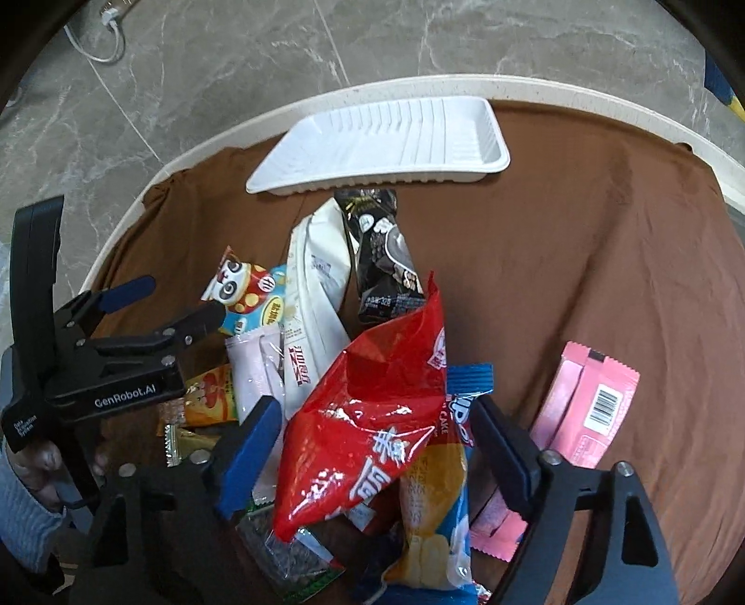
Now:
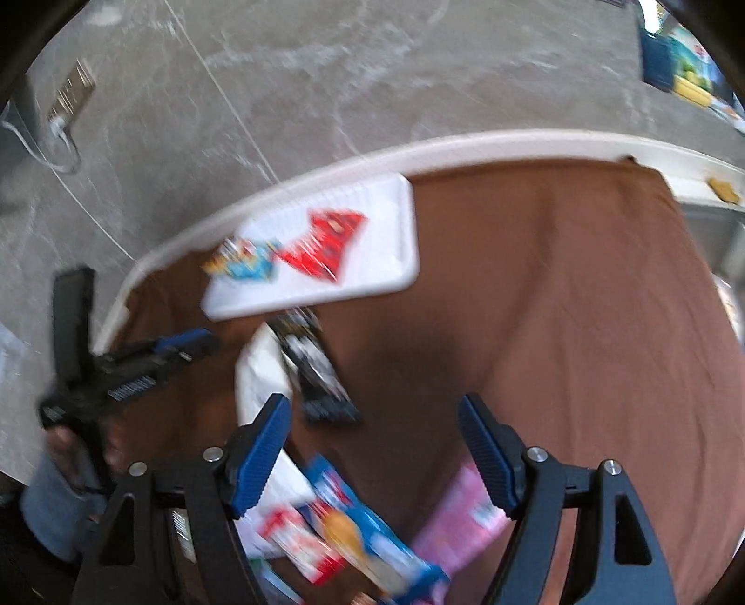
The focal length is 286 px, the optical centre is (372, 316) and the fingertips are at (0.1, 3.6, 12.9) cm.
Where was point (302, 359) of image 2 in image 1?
[369, 236]
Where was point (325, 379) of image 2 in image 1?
[394, 261]
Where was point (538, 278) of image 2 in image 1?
[618, 210]
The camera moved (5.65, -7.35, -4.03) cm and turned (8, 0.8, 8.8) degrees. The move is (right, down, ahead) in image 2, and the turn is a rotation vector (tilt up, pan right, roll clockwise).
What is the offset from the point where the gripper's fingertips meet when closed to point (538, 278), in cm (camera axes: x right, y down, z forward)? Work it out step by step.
Same point in image 1: (618, 210)
Lens distortion: too large to triangulate
Depth ~ 23.8 cm
Right of the camera ~ 15.7 cm
Down from the camera ~ -3.6 cm
From the fingertips = (right, down, depth) - fingertips = (15.7, -3.6, 23.8) - (0.1, 3.6, 12.9) = (15.6, -7.2, 10.9) cm
Between the fingers? no
